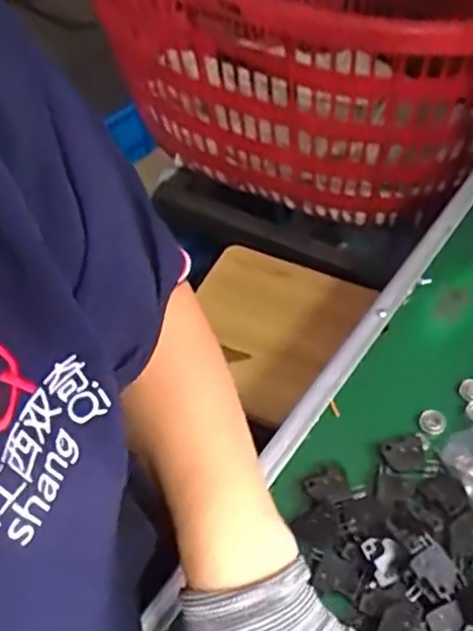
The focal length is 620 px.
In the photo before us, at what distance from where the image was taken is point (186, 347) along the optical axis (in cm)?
33.7

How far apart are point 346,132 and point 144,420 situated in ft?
1.736

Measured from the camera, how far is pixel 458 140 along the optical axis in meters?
0.738

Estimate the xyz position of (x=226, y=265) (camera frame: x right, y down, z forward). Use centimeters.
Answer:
(-0.9, -5.9, 83.4)

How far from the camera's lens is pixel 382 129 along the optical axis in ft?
2.345

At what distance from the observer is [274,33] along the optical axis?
25.35 inches

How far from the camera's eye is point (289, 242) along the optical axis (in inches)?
34.19

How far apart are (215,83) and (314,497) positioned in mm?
533

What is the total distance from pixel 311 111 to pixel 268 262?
200mm

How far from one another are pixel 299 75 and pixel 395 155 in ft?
0.590

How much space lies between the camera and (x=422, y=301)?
49.4 cm

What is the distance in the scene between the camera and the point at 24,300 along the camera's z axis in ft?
0.727

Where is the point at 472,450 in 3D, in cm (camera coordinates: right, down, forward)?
(16.0, 9.1, 39.1)

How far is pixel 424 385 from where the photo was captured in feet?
1.437

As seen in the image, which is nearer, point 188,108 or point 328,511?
point 328,511

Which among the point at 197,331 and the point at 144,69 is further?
the point at 144,69

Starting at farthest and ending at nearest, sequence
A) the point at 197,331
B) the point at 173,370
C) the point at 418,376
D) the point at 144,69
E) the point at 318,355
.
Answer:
the point at 144,69
the point at 318,355
the point at 418,376
the point at 197,331
the point at 173,370

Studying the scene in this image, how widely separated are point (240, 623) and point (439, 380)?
262 millimetres

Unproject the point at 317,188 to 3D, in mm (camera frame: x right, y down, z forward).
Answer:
(108, -157, 829)

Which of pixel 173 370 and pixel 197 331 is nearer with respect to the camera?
pixel 173 370

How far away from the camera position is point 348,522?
1.197ft

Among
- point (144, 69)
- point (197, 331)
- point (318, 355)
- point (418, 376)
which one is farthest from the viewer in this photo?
point (144, 69)

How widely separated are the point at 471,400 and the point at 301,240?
480 millimetres
